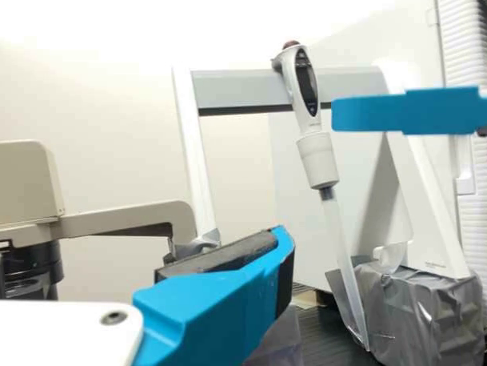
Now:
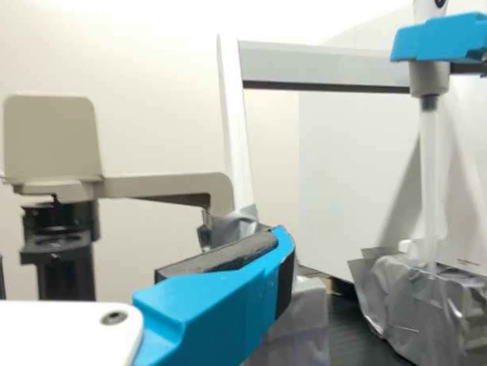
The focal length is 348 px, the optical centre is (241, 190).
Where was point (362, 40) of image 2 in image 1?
[319, 57]
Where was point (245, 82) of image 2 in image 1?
[200, 109]
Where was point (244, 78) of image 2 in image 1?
[199, 106]
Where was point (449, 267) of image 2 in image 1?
[418, 270]
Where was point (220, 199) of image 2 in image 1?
[182, 227]
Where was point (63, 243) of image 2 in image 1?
[19, 288]
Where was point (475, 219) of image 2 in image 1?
[436, 222]
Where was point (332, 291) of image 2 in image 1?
[317, 304]
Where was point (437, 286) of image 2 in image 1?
[407, 291]
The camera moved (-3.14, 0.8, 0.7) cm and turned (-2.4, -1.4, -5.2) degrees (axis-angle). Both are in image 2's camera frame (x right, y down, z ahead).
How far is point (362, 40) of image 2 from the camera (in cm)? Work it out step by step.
In image 1: (319, 57)
Lens distortion: small
Without the rotation = (319, 57) rotated by (2.4, 1.4, 5.2) degrees = (342, 47)
Parallax in x = 342 - 362 = -20 px
Pixels from centre = 342 - 241 = 101 px
Depth = (focal length * move right - pixels from centre * move ahead) / parallax = (348 * (-3.14) - 101 * 0.7) / (-20) = (-1092.72 - 70.7) / (-20) = -1163.42 / (-20) = 58.2 cm
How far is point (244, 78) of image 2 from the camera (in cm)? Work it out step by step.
In image 1: (199, 106)
Lens distortion: small
Without the rotation = (199, 106) rotated by (2.4, 1.4, 5.2) degrees = (216, 88)
Parallax in x = 216 - 244 = -28 px
Pixels from centre = 216 - 241 = -25 px
Depth = (focal length * move right - pixels from centre * move ahead) / parallax = (348 * (-3.14) - (-25) * 0.7) / (-28) = (-1092.72 - (-17.5)) / (-28) = -1075.22 / (-28) = 38.4 cm
